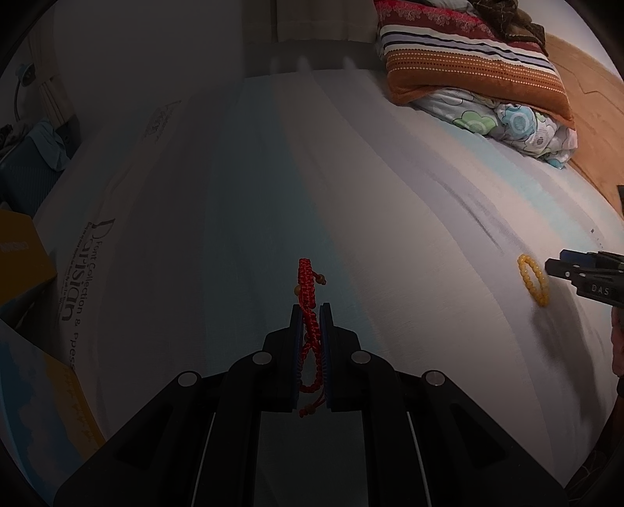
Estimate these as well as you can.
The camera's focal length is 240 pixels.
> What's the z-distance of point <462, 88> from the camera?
46.4 centimeters from the camera.
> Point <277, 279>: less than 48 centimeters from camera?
yes
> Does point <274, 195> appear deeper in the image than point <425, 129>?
no
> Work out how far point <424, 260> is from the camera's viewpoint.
Its depth is about 23.4 centimeters.
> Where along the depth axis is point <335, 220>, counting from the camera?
It's about 27.3 centimeters away.
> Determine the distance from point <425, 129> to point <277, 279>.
Looks like 54.1 centimeters.
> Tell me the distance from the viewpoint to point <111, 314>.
The camera is 19.2 centimeters from point <111, 314>.
